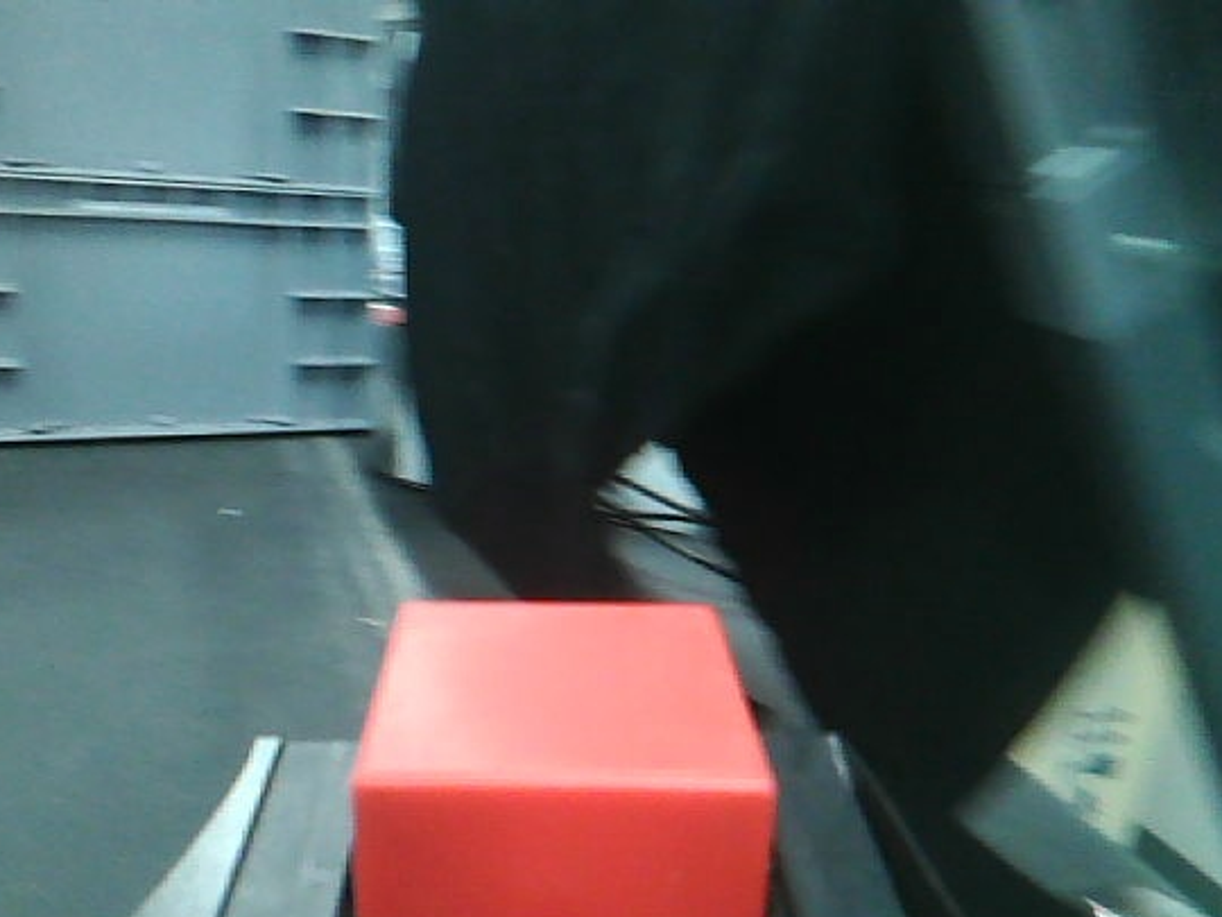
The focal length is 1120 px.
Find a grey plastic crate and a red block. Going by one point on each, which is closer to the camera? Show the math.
Grey plastic crate: at (82, 306), depth ≈ 89.2 cm
Red block: at (566, 782), depth ≈ 8.1 cm
Compare the depths: 8.1 < 89.2
Closer: red block
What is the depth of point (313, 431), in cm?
115.0
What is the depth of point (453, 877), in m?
0.08
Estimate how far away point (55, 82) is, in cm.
95.1
